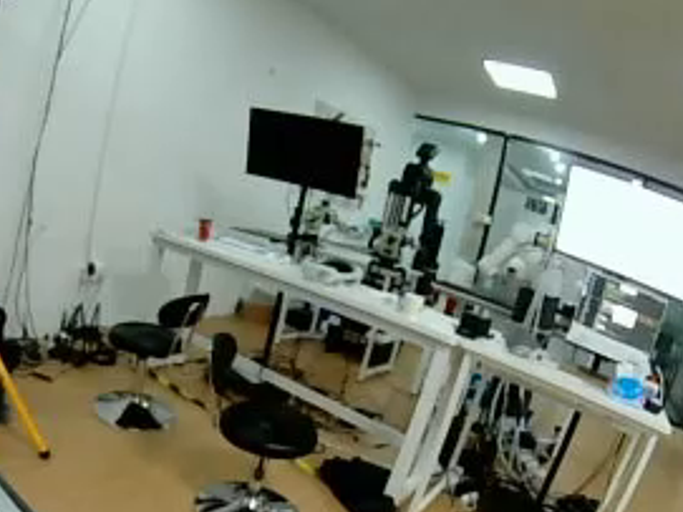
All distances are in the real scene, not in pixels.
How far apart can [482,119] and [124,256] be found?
4.248 meters

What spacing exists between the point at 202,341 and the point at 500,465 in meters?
1.906

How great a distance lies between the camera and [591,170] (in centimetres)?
189.7

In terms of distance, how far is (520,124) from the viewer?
5.538m

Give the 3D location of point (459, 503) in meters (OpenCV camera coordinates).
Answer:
(0.554, 1.032, 2.097)

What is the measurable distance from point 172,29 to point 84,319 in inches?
72.67

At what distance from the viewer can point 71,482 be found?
150.5 centimetres

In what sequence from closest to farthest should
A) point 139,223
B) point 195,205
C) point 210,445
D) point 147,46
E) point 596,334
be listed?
1. point 596,334
2. point 210,445
3. point 147,46
4. point 139,223
5. point 195,205

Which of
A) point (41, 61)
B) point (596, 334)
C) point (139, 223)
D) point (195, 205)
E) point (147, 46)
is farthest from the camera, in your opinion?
point (195, 205)

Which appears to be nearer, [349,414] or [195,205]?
[349,414]

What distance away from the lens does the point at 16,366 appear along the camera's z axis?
2065 mm

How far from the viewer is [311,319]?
3981mm

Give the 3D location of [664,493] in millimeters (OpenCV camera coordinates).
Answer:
(2221, 1366, 2792)

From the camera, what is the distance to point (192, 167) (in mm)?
3349

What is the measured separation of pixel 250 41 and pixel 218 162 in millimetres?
928

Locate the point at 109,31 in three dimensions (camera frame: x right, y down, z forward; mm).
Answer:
(-1184, -1300, 2564)

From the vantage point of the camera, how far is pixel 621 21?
2763mm

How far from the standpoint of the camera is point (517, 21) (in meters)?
3.361

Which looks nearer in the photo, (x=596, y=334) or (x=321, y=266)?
(x=596, y=334)

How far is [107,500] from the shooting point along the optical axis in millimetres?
1476

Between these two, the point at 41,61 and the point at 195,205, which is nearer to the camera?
the point at 41,61

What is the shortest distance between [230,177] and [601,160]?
3.850m

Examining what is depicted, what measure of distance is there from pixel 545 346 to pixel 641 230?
0.592m
